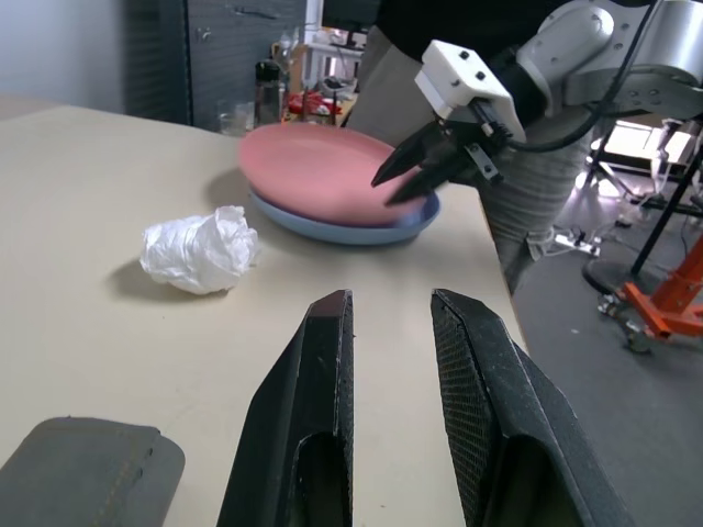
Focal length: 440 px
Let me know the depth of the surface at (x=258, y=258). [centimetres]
About 33.7 cm
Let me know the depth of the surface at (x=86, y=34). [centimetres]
About 86.8 cm
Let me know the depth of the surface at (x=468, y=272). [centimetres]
About 37.2 cm
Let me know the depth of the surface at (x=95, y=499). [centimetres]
About 14.3 cm
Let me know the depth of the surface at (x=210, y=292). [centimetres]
About 28.6 cm
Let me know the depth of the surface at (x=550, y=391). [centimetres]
About 6.5 cm
